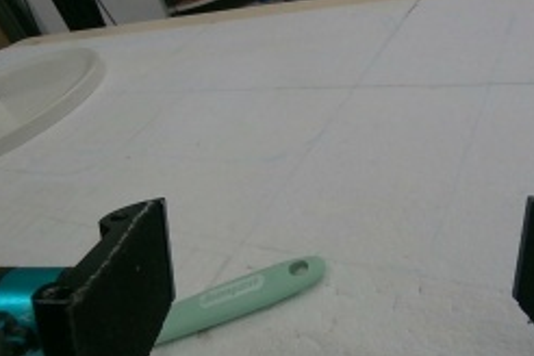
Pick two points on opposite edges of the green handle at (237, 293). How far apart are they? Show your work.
True size ≈ 1.2 cm
Opposite edges: (232, 280), (244, 313)
Apparent size = √((244 - 232)² + (313 - 280)²) = 35 px
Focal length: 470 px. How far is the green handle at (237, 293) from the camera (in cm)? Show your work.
Depth = focal length · true size / apparent size = 470 · 1.2 / 35 = 16.1 cm
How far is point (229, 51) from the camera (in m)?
0.376
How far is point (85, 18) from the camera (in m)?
1.384
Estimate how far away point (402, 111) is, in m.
0.235
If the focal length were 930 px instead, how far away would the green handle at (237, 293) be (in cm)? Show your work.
Depth = focal length · true size / apparent size = 930 · 1.2 / 35 = 31.9 cm
